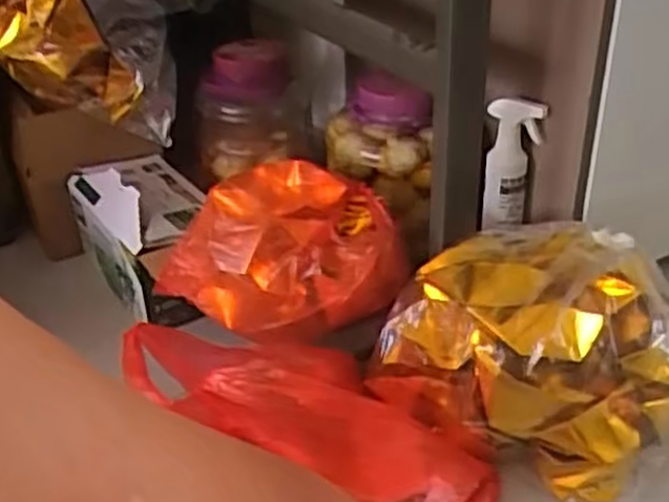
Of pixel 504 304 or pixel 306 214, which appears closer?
pixel 504 304

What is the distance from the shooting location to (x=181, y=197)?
1.26 m

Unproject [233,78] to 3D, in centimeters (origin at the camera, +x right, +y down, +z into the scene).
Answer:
(-15.1, -25.9, 122.8)

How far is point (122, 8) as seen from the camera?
1.17m

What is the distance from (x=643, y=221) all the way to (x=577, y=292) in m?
0.43

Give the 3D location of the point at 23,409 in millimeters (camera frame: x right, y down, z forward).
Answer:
(-78, 40, 211)

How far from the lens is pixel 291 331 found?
105.8cm

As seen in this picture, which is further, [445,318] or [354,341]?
[354,341]

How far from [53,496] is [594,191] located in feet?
3.72

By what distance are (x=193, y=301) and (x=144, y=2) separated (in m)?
0.46

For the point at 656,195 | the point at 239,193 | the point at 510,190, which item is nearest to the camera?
the point at 239,193

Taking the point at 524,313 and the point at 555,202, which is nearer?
the point at 524,313

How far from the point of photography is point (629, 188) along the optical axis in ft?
4.17

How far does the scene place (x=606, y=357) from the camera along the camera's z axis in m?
0.94

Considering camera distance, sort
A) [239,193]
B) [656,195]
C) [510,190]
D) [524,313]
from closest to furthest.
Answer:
1. [524,313]
2. [239,193]
3. [510,190]
4. [656,195]

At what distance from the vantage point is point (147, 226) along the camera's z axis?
117.5 centimetres

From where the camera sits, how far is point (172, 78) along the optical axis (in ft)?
4.13

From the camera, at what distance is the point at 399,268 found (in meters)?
1.09

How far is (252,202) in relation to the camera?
1042mm

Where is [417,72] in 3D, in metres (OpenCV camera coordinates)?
(0.106, -0.227, 1.038)

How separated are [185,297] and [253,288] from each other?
4.43 inches

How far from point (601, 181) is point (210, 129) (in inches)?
23.68

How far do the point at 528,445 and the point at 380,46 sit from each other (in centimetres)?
51.5
